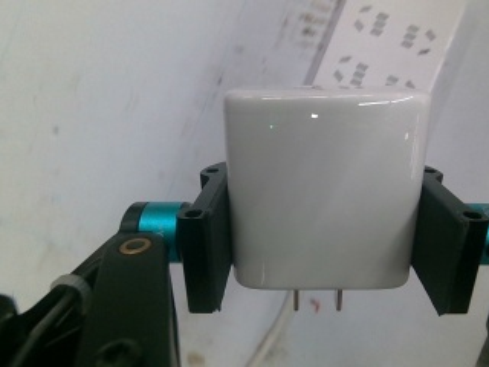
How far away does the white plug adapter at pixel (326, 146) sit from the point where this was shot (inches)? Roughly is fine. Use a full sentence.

The camera sees the white plug adapter at pixel (326, 146) at a depth of 3 inches.

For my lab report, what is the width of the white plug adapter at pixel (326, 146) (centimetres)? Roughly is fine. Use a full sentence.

Width-wise, the white plug adapter at pixel (326, 146) comes in at 5 centimetres.

